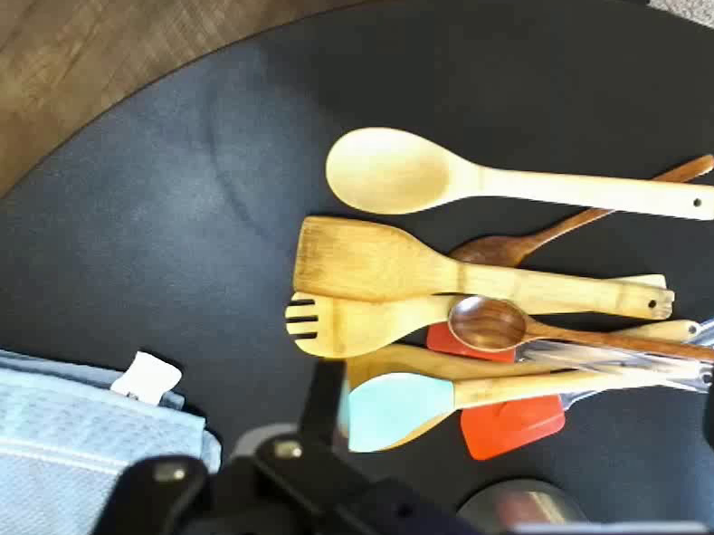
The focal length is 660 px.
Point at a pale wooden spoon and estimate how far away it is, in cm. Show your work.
Position in the image: (392, 171)
Endpoints: (325, 161), (642, 214)
Span in pixels = √((642 - 325)² + (214 - 161)²) = 321 px
True span ≈ 25.0 cm
Depth = focal length · true span / span in pixels = 660 · 25.0 / 321 = 51.4 cm
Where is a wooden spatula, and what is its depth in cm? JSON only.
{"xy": [351, 260], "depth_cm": 49.7}
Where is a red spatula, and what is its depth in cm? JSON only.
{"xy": [509, 425], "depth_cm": 55.2}
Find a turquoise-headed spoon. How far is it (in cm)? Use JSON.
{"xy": [396, 411], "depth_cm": 51.2}
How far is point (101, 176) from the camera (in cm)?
46.2
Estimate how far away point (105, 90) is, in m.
1.215
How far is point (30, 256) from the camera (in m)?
0.471
